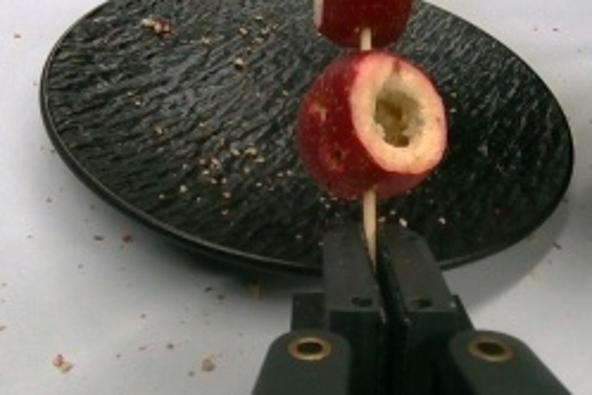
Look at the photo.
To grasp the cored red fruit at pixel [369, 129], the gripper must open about 27 mm.
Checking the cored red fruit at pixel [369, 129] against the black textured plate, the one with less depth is the cored red fruit.
